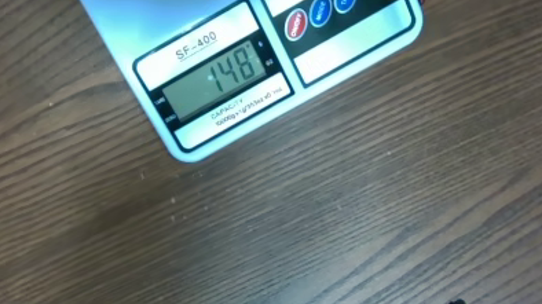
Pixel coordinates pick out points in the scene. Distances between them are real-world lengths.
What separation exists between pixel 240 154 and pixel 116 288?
111 mm

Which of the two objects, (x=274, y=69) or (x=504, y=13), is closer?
(x=274, y=69)

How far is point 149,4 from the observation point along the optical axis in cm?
22.2

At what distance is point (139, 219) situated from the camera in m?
0.26

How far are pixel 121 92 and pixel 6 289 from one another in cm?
13.9

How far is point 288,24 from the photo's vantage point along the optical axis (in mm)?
235

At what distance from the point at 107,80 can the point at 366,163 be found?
0.16m

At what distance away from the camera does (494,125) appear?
0.906ft

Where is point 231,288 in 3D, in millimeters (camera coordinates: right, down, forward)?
(-24, 83, 269)

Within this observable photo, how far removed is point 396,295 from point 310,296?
54mm

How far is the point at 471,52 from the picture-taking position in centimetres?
26.9

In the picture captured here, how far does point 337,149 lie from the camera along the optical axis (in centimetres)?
26.6

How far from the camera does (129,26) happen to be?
0.732 ft

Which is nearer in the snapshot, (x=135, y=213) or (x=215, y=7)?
(x=215, y=7)

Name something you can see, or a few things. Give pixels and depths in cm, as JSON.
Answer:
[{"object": "white scale", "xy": [344, 58], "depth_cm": 24.5}]

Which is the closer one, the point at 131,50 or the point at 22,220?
the point at 131,50

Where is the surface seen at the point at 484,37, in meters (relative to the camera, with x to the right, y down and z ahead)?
(0.121, -0.065, 0.269)

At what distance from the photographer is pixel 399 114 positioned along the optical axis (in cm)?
26.8
